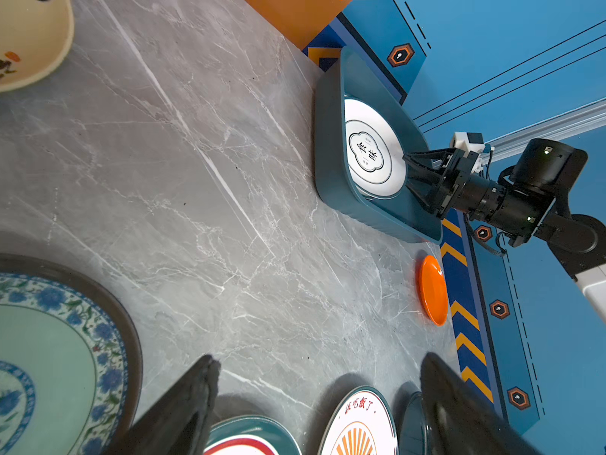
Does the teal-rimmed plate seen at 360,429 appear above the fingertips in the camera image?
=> no
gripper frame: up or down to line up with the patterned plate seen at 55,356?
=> down
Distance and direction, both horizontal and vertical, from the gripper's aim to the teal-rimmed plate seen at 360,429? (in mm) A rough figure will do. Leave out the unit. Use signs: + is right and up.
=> [57, -291]
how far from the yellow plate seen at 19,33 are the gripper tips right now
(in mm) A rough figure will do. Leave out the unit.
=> 275
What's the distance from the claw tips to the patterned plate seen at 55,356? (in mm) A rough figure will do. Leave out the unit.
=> 175
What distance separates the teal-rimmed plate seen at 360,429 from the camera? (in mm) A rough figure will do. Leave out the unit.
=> 337
